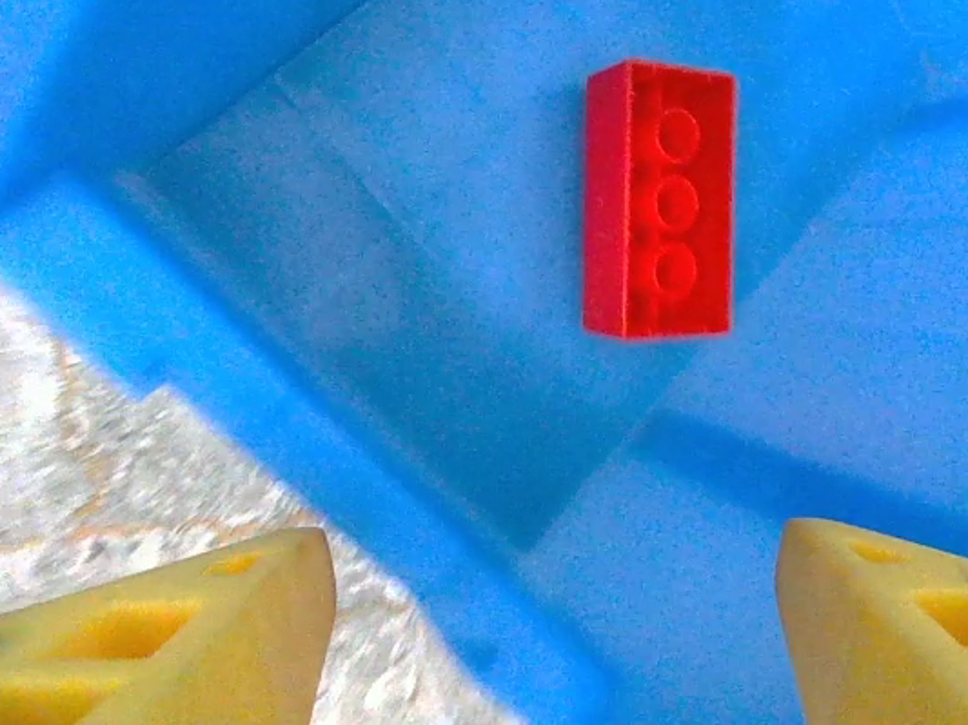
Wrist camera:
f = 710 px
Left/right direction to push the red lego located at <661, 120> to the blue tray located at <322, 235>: left.
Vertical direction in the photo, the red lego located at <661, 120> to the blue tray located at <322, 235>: down.
